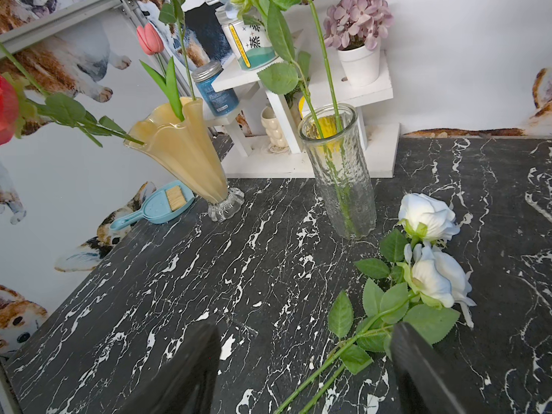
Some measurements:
If a zoomed-in crop is centered on the purple potted plant at column 358, row 20 and I want it on the creamy-yellow vase at column 178, row 142 instead, which way do I slide the crop, left or right?
Answer: left
If the image were rotated 180 degrees, which side would the creamy-yellow vase at column 178, row 142 be on, left or right?
Answer: right
If y counts upward from the bottom of the image, does min(y of the creamy-yellow vase at column 178, row 142, y of the purple potted plant at column 358, row 20) equal the y of the creamy-yellow vase at column 178, row 142?
Answer: yes
